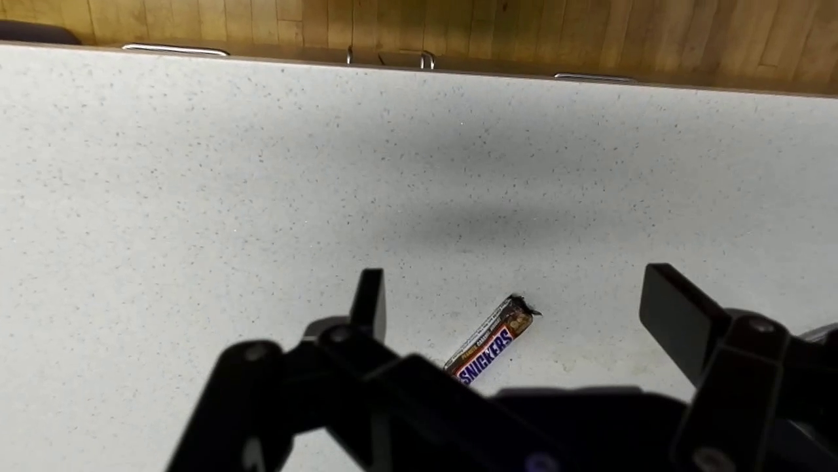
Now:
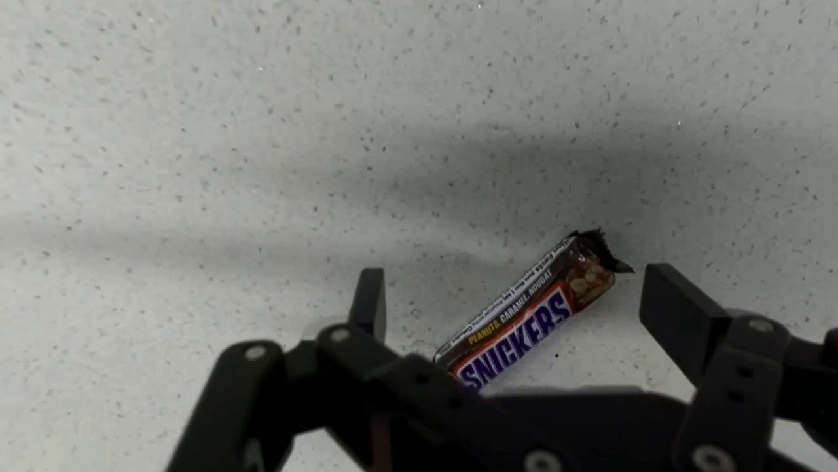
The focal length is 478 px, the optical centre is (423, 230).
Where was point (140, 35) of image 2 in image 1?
[294, 231]
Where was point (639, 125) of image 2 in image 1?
[535, 243]
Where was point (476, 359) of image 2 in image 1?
[466, 367]
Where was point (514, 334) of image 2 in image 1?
[485, 352]
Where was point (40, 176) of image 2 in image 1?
[241, 297]
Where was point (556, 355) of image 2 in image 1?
[511, 360]
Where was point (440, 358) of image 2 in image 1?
[447, 368]
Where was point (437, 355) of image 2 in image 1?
[445, 366]
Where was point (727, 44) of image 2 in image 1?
[571, 204]
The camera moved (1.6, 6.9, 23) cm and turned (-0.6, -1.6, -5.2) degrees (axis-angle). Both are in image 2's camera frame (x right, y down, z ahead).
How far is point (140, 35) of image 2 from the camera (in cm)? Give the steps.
Match in image 1: (294, 231)
Lens distortion: small
Without the rotation = (294, 231) rotated by (0.6, 1.6, 5.2) degrees = (309, 215)
Shift in y = 215 - 35 = 180 px
Pixels from centre = 215 - 230 = -15 px
Depth = (focal length · move down - pixels from centre · move ahead) / shift = (478 · 6.9 - (-15) · 23) / 180 = (3298.2 - (-345)) / 180 = 3643.2 / 180 = 20.2 cm
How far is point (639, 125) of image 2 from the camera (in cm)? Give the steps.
Match in image 1: (535, 243)
Lens distortion: small
Without the rotation = (535, 243) rotated by (0.6, 1.6, 5.2) degrees = (548, 249)
Shift in y = 249 - 125 = 124 px
Pixels from centre = 249 - 230 = 19 px
Depth = (focal length · move down - pixels from centre · move ahead) / shift = (478 · 6.9 - 19 · 23) / 124 = (3298.2 - 437) / 124 = 2861.2 / 124 = 23.1 cm
